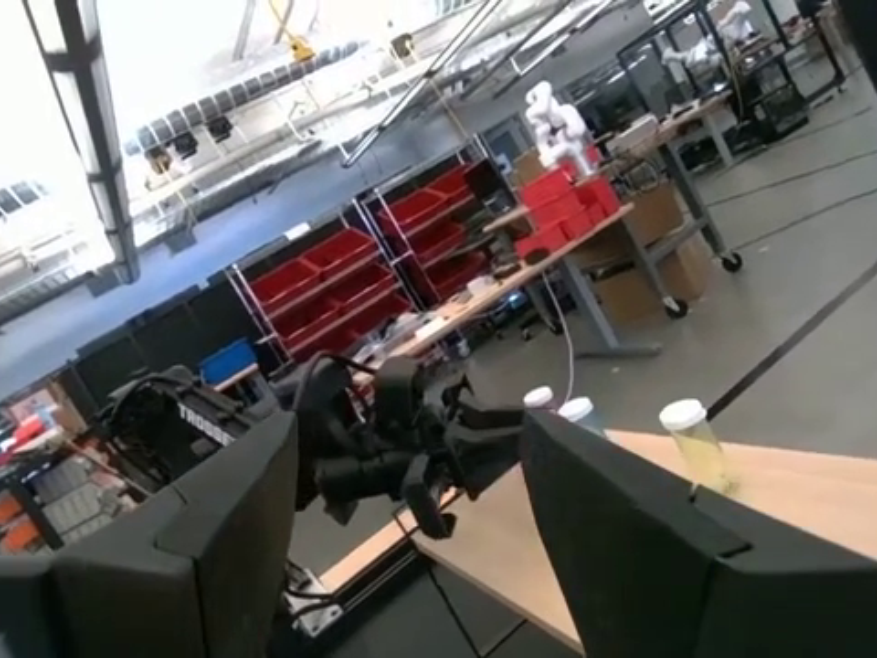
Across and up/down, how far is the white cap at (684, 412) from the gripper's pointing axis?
20.6 cm right and 12.8 cm down
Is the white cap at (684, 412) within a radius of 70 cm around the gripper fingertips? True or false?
true
